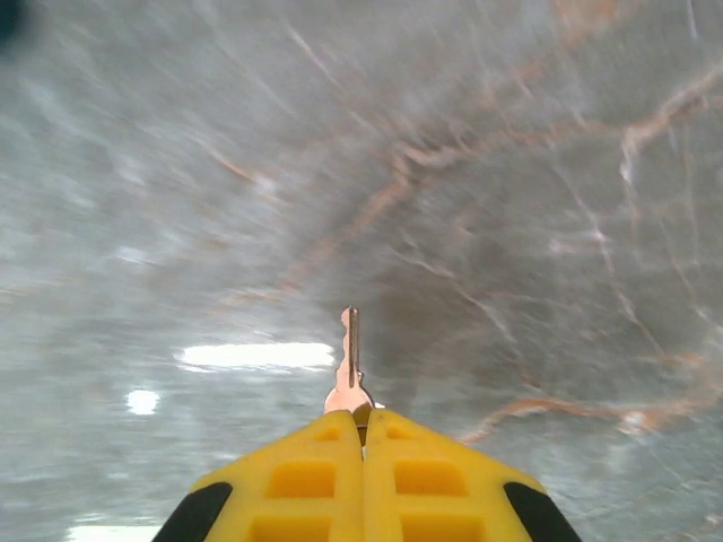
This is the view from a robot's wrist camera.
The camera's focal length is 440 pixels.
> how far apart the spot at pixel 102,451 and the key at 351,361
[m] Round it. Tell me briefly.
Somewhere around 0.09 m.
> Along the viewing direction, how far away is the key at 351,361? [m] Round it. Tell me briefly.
It's about 0.11 m away.
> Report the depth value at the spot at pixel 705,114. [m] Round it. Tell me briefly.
It's roughly 0.09 m from the lens.
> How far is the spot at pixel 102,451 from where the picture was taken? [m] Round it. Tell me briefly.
0.13 m, roughly.
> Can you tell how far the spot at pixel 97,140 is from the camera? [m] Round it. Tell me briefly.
About 0.11 m from the camera.
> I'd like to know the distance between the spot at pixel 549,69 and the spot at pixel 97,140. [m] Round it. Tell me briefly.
Around 0.11 m, point to point.
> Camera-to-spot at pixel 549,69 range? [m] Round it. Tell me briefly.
Roughly 0.09 m.
